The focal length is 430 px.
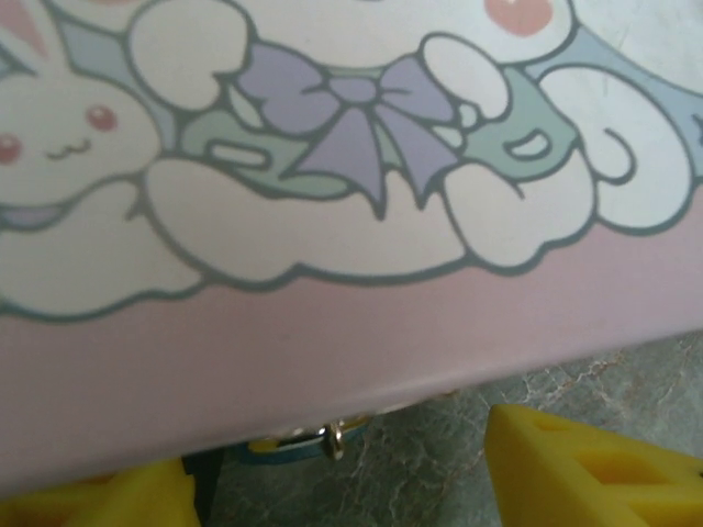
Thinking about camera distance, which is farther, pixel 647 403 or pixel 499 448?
pixel 647 403

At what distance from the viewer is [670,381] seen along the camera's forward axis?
136mm

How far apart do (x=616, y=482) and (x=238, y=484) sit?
0.239ft

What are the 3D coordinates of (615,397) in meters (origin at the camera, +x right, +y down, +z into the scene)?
(0.081, 0.040, 0.128)

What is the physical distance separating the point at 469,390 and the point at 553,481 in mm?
58

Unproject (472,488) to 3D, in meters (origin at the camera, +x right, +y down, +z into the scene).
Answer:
(0.032, 0.057, 0.108)

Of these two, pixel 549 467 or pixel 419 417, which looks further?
pixel 419 417

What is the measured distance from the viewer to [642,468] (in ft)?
0.203

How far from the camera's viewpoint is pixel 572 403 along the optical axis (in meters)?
0.123

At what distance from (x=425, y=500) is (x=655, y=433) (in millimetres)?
77

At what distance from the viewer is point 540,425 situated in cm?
7.3

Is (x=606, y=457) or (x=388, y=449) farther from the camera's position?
(x=388, y=449)

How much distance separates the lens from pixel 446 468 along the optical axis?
10.8 cm

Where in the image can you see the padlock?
(287, 448)

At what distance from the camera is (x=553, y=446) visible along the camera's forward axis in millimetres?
65

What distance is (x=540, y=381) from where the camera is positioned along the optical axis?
123 millimetres

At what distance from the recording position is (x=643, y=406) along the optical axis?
0.130 m

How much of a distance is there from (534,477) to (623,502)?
0.045 ft
